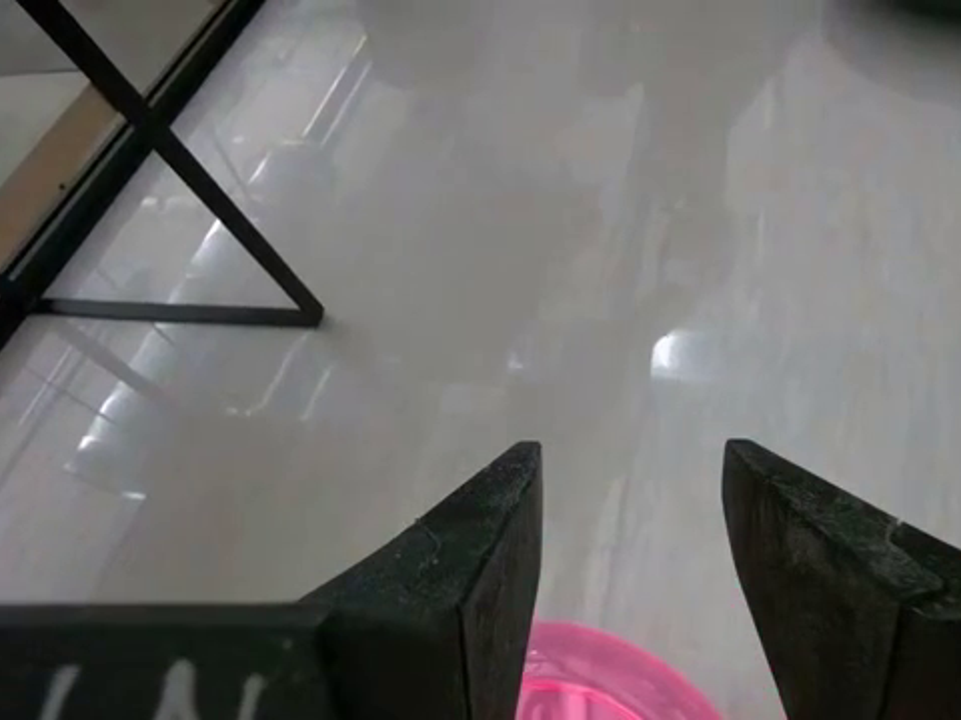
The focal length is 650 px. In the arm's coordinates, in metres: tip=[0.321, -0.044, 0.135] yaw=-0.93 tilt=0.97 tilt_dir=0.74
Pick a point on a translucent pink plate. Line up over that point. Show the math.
Translucent pink plate: at (595, 679)
Where the gripper would land: (665, 653)
Offset right in the picture ≈ -0.025 m
Offset up in the picture ≈ -0.008 m
Picture right, in the arm's axes = (cos(yaw), sin(yaw)) = (cos(-0.93), sin(-0.93)) = (0.598, -0.802)
Picture up, in the arm's axes = (-sin(yaw), cos(yaw)) = (0.802, 0.598)
Move = offset right * picture right + offset up * picture up = -0.025 * (0.598, -0.802) + (-0.008) * (0.802, 0.598) = (-0.021, 0.015) m
New position = tip + move = (0.321, -0.044) + (-0.021, 0.015) = (0.300, -0.029) m
Length of the move = sqrt((-0.021)^2 + 0.015^2) = 0.026 m
Already lined up (within 0.02 m)? 0.026 >= 0.02, so no
